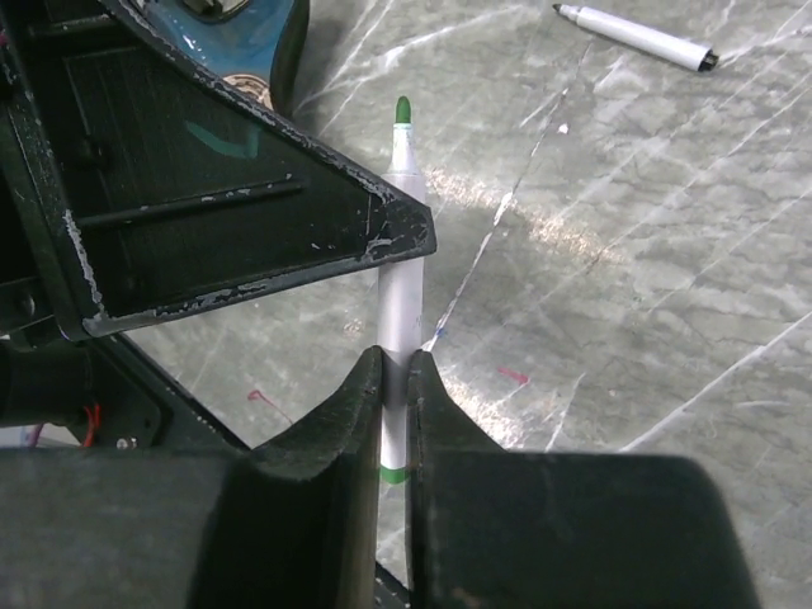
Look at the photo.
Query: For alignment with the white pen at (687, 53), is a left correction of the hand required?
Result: no
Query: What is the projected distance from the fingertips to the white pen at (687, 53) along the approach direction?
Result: about 15.7 cm
